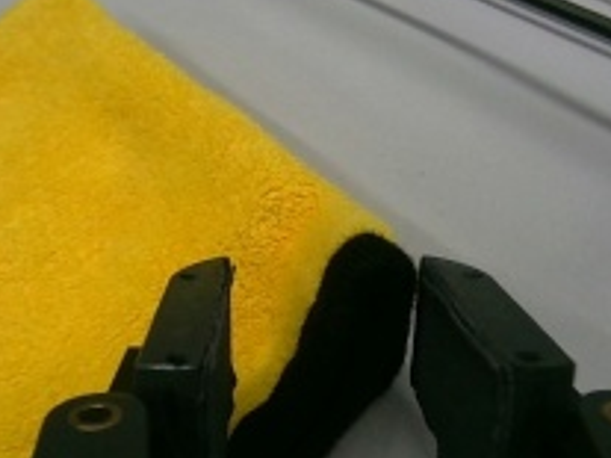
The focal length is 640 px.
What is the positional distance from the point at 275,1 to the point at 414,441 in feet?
0.455

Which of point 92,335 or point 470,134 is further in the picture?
point 470,134

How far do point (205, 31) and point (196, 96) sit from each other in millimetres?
37

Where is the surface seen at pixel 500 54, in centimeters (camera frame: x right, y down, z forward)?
(5.1, -4.6, 17.5)

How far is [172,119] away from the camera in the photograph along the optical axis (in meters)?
0.165

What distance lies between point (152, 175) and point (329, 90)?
0.053 metres

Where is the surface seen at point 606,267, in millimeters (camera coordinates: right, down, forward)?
(62, 8, 135)

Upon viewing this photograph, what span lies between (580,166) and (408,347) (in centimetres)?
7.0

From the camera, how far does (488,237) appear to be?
14.2cm

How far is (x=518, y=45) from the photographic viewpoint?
0.176m

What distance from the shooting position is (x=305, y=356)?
106 mm

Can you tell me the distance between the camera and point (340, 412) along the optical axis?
0.113 meters

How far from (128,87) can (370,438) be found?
0.113 m

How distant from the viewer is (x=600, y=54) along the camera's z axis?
171mm

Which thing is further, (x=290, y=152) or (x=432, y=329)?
(x=290, y=152)

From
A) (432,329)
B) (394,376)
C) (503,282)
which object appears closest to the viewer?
(432,329)

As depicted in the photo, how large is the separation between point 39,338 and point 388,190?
0.085 m

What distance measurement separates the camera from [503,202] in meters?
0.147

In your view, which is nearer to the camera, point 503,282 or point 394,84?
point 503,282

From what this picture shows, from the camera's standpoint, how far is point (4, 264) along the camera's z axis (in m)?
0.146

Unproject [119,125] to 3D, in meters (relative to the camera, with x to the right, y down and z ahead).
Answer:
(-0.049, -0.027, 0.169)

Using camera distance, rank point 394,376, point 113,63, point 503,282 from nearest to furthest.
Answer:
point 394,376 → point 503,282 → point 113,63

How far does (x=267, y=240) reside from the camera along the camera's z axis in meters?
0.142
